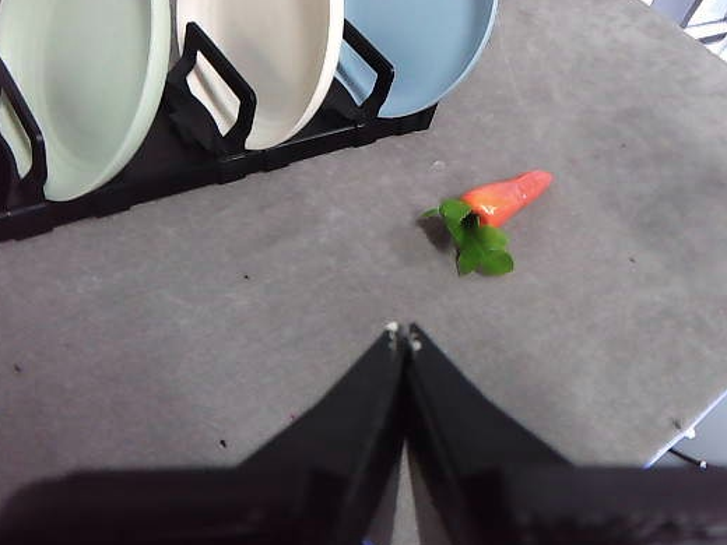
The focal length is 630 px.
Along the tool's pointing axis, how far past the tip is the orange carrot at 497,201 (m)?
Roughly 0.397 m ahead of the tips.
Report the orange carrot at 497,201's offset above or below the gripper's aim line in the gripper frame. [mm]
The gripper should go 105 mm down.
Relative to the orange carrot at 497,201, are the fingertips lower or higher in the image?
The fingertips are lower in the image.
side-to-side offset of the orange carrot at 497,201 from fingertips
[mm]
Just about 80 mm right.
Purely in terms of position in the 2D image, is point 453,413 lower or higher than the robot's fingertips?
In the 2D image, point 453,413 appears lower than the robot's fingertips.
